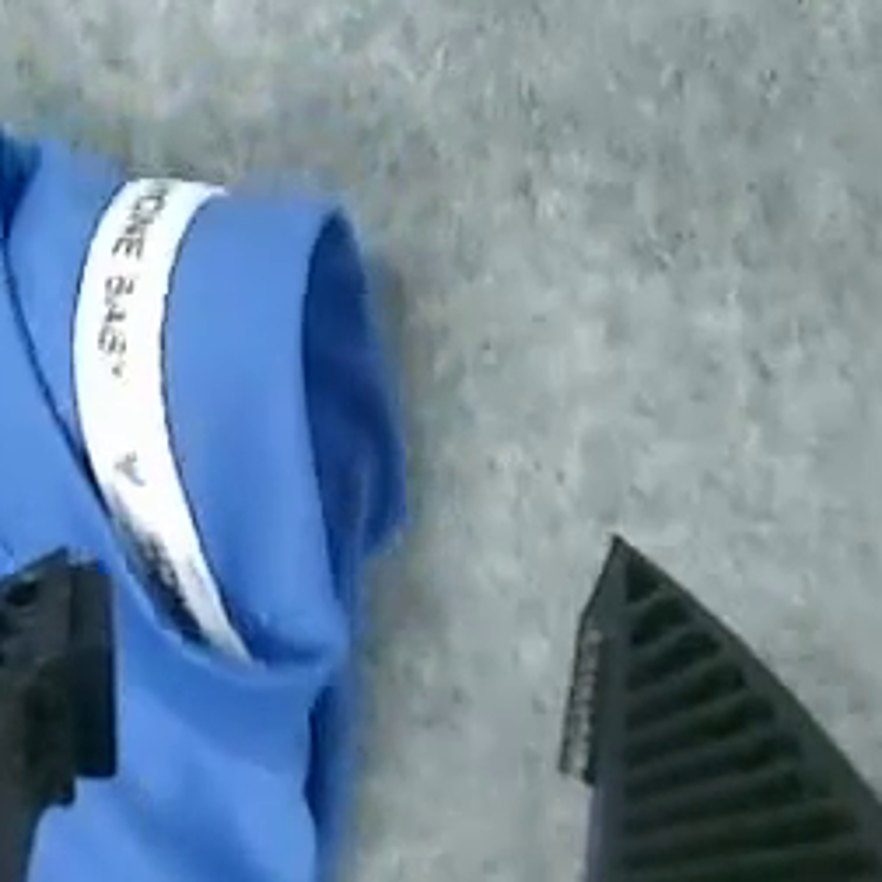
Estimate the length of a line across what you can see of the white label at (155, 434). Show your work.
Actual size ≈ 5.2 cm
Edges: (142, 180), (164, 588)
Size in pixels = √((164 − 142)² + (588 − 180)²) = 409 px
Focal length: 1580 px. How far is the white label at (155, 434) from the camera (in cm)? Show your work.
Depth = focal length × actual size / size in pixels = 1580 × 5.2 / 409 = 20.1 cm
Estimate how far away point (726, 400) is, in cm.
22.3
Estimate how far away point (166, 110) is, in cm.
21.1
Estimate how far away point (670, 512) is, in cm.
22.4
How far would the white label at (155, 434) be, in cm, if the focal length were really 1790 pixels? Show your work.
Depth = focal length × actual size / size in pixels = 1790 × 5.2 / 409 = 22.8 cm
